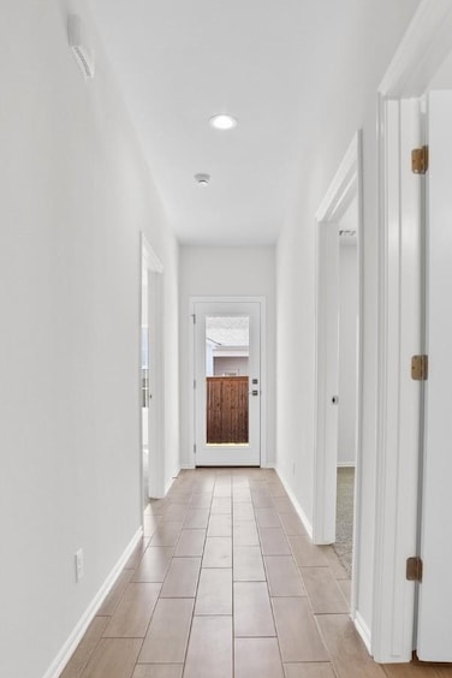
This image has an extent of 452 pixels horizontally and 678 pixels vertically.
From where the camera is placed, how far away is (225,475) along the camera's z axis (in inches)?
234

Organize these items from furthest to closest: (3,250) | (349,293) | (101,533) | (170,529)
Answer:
(349,293) → (170,529) → (101,533) → (3,250)

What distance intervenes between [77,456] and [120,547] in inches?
40.3

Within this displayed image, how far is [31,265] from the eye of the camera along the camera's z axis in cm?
179

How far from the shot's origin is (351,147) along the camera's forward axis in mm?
2501

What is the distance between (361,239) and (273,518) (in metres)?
2.48

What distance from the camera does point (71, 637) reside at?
2.04m

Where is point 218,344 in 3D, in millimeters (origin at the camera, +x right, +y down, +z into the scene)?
(-88, 88, 6545)

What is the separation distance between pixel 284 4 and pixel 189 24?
17.4 inches

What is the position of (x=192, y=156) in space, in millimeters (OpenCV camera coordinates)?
(-238, -1309, 4228)

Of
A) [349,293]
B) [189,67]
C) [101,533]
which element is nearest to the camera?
[101,533]

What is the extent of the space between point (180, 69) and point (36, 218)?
5.34 ft

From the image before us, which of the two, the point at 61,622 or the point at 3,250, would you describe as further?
the point at 61,622

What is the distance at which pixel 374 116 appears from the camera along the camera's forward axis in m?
2.20

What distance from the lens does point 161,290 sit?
204 inches

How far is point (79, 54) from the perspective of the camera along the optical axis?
229cm

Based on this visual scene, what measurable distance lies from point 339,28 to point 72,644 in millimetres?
2935

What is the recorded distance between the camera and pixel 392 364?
1972 millimetres

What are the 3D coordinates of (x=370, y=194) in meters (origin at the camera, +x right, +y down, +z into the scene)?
(0.57, -0.56, 2.24)

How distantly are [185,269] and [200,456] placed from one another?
2217 mm

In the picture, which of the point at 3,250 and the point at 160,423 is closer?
the point at 3,250

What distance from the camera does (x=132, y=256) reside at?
3558mm

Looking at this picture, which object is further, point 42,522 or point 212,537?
point 212,537
